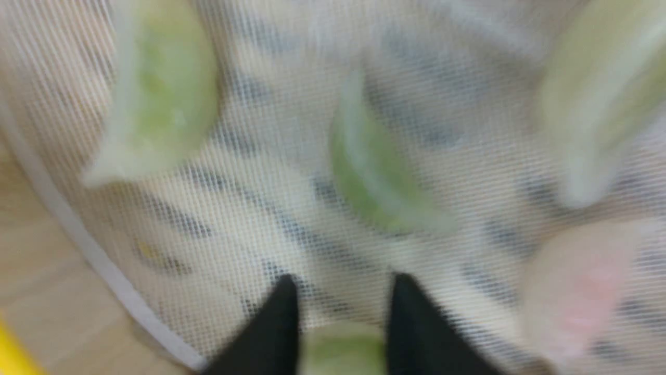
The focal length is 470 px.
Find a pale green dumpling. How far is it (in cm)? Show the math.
Position in the image: (160, 121)
Edge pixels: (113, 88), (217, 108)
Apparent size = √((217 − 113)² + (108 − 88)²) = 106 px
Physical size ≈ 2.5 cm
Distance from the camera = focal length × physical size ÷ apparent size = 470 × 2.5 ÷ 106 = 11.1 cm
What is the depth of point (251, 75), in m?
0.126
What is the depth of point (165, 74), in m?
0.110
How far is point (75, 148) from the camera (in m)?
0.133
